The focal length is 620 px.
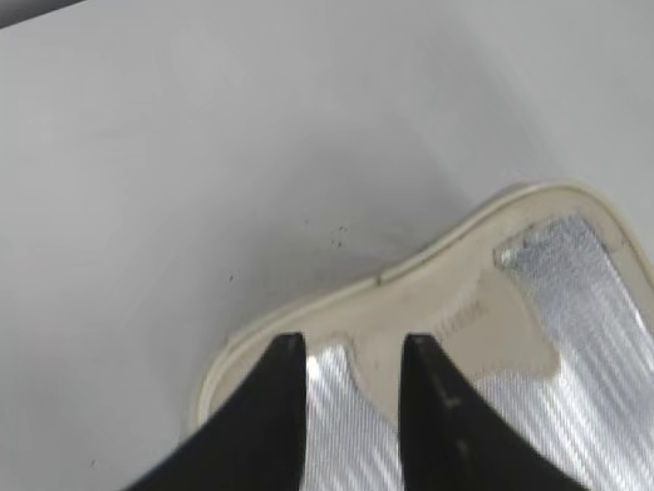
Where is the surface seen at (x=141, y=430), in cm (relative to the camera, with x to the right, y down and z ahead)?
(-9.4, 9.3, 32.5)

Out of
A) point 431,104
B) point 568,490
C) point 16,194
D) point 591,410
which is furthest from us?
point 431,104

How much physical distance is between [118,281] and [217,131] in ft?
0.357

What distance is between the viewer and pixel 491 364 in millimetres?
227

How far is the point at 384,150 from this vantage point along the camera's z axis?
1.312 feet

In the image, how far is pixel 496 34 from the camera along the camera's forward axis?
1.459 feet

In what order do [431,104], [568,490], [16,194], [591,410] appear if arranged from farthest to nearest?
[431,104] → [16,194] → [591,410] → [568,490]

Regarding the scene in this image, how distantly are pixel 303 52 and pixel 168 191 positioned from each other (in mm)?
133

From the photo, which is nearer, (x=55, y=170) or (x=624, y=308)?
(x=624, y=308)

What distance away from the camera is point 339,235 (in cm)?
37.7

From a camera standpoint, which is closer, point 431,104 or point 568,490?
point 568,490

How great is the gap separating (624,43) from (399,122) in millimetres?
202

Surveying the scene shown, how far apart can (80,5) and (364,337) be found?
30.4 cm

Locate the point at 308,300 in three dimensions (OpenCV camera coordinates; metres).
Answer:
(-0.007, 0.019, 0.219)

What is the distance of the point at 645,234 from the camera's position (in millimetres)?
417

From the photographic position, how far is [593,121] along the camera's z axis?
43.8 cm

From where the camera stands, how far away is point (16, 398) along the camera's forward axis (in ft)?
1.046

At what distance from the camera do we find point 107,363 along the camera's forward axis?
332 mm

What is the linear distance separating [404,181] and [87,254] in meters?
0.195

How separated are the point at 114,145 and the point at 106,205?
0.126 feet

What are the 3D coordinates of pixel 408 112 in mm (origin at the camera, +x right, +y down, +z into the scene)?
(55, -90, 412)

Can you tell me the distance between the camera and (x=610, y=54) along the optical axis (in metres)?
0.459

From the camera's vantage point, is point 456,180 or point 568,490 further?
point 456,180
